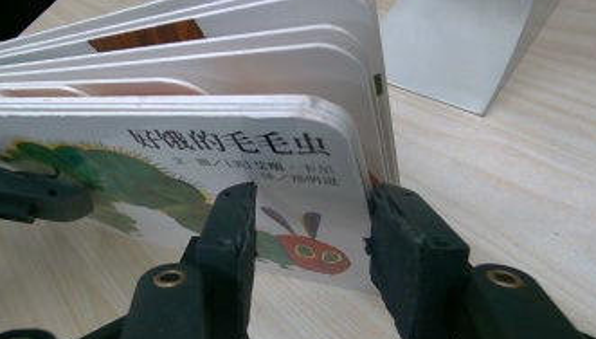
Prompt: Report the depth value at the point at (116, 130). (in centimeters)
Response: 9.6 centimeters

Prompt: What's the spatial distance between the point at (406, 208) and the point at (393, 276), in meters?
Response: 0.015 meters

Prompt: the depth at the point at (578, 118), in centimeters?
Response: 19.1 centimeters

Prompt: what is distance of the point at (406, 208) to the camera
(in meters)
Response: 0.087 meters

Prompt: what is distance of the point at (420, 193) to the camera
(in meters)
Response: 0.196 meters

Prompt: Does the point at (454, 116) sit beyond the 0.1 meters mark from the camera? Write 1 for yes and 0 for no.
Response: 1

